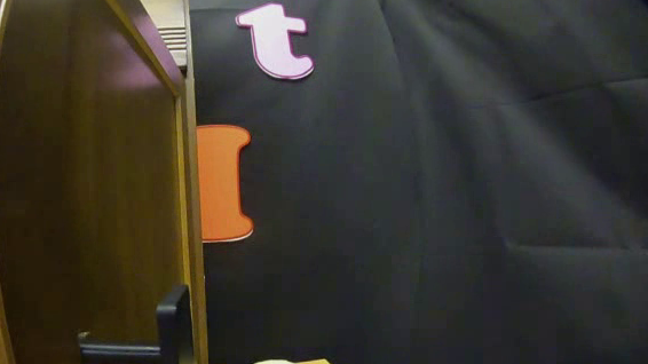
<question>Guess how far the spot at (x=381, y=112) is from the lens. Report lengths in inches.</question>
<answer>43.7</answer>
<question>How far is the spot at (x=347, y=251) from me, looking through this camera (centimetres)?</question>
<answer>99.1</answer>
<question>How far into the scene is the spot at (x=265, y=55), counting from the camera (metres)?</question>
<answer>1.012</answer>
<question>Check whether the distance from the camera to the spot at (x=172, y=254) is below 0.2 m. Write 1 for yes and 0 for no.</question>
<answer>0</answer>
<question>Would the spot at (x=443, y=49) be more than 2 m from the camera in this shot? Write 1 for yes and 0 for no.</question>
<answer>0</answer>
